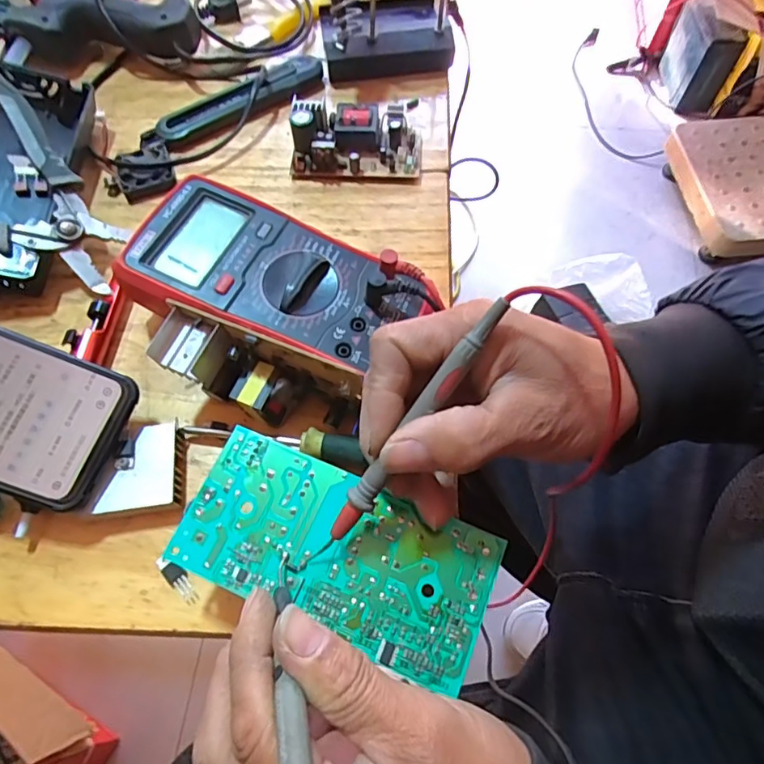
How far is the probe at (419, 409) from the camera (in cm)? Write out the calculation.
Edge pixels: (499, 298), (331, 541)
Actual span ≈ 12.7 cm
Span in the image = √((499 - 331)² + (541 - 298)²) = 295 px
Focal length ≈ 530 px
Depth = focal length · actual span / span in the image = 530 · 12.7 / 295 = 22.8 cm
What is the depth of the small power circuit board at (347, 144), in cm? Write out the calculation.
Edge pixels: (292, 137), (421, 139)
Actual span ≈ 9.8 cm
Span in the image = √((421 - 292)² + (139 - 137)²) = 129 px
Depth = focal length · actual span / span in the image = 530 · 9.8 / 129 = 40.3 cm
